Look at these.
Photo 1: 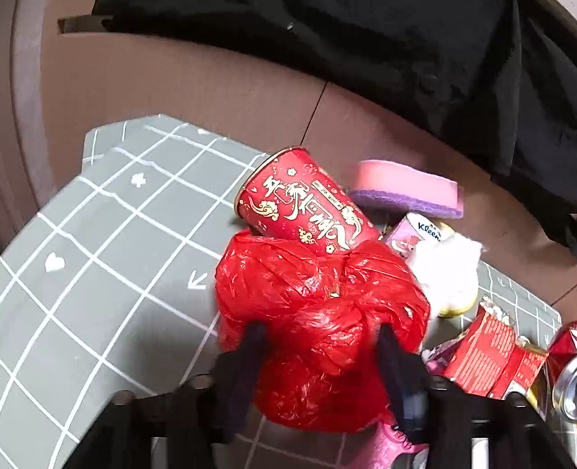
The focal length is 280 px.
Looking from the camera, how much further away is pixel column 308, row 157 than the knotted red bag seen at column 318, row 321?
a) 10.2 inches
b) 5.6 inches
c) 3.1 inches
c
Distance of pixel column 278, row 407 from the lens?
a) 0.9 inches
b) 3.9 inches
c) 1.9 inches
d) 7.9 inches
b
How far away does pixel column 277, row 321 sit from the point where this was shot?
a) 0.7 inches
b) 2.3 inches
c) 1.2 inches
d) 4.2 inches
d
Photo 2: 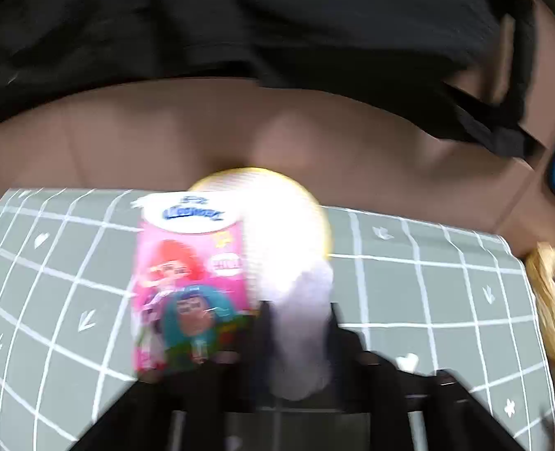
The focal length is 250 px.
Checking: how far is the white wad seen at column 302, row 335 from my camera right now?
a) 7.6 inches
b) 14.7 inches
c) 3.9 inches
c
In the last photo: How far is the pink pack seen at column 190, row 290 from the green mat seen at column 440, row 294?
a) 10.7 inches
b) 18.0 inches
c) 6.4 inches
c
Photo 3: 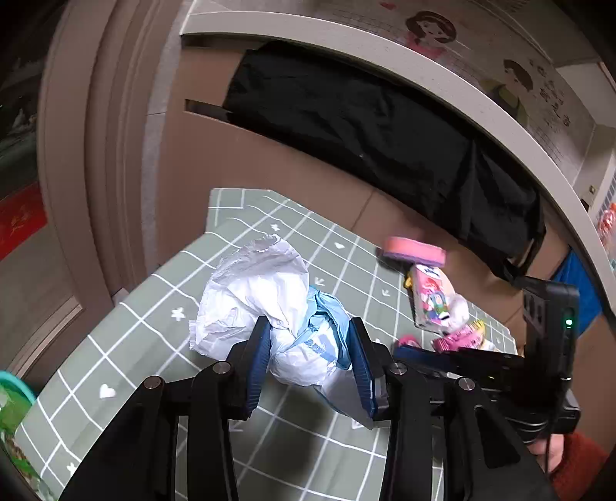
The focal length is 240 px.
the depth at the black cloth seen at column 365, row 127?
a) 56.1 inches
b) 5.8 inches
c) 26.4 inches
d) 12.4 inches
d
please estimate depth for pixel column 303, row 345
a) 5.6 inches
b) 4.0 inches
b
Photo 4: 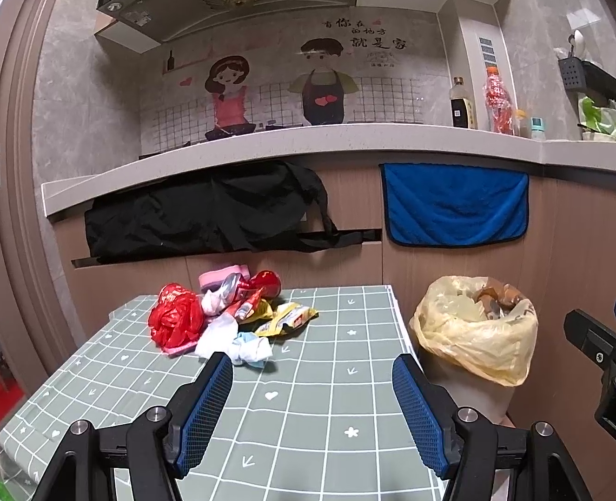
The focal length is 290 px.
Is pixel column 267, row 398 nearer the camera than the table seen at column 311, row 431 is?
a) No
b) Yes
a
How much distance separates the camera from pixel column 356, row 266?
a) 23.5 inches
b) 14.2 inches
a
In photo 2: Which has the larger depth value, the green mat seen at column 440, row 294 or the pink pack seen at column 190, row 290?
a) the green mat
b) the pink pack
a
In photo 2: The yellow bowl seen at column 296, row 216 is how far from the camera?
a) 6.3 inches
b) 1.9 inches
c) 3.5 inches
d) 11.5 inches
a
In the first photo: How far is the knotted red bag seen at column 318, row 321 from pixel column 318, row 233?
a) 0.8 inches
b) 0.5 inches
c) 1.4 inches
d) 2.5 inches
d
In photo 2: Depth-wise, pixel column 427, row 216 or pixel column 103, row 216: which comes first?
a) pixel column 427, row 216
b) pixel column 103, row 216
b
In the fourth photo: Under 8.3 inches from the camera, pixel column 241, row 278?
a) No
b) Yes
a
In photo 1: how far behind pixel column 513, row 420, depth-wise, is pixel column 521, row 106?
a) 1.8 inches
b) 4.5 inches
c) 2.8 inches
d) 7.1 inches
b
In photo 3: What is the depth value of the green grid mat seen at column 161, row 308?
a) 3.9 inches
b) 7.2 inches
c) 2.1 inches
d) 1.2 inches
b
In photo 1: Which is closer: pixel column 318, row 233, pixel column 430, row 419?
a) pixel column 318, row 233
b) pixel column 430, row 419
b
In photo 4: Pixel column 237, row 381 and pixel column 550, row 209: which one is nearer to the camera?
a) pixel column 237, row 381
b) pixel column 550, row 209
a
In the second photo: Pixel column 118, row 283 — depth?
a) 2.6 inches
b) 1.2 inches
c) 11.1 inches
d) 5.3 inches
d
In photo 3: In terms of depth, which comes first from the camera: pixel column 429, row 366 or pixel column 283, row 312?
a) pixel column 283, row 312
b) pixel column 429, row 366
a
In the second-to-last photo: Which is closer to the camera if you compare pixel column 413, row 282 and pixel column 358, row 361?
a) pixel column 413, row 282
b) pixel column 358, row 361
b
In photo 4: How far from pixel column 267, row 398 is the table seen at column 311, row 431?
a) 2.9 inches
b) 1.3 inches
a
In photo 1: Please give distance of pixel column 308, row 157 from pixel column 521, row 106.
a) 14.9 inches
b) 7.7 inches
b
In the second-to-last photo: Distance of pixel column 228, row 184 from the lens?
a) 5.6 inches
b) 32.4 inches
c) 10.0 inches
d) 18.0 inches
d
